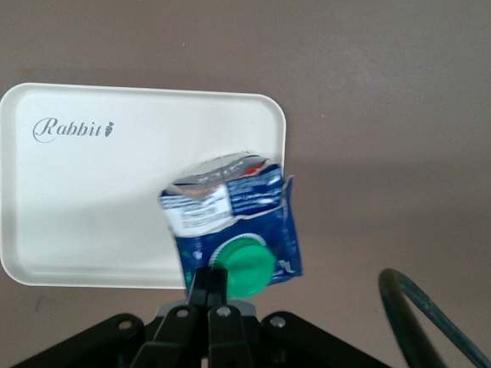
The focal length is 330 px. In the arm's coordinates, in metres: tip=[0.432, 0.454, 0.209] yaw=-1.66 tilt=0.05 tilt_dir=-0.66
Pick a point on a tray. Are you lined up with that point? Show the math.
Tray: at (69, 207)
Where the gripper would land: (216, 206)
Offset right in the image ~ -0.162 m
Offset up in the image ~ 0.003 m
Image right, in the arm's axes = (cos(yaw), sin(yaw)) = (cos(-1.66), sin(-1.66)) = (-0.089, -0.996)
Image up, in the arm's axes = (-sin(yaw), cos(yaw)) = (0.996, -0.089)
Move = offset right * image right + offset up * image up = -0.162 * (-0.089, -0.996) + 0.003 * (0.996, -0.089) = (0.017, 0.161) m
New position = tip + move = (0.432, 0.454) + (0.017, 0.161) = (0.449, 0.615) m
Distance to move = sqrt(0.017**2 + 0.161**2) = 0.162 m
Lined up (within 0.02 m)? 0.162 >= 0.02, so no
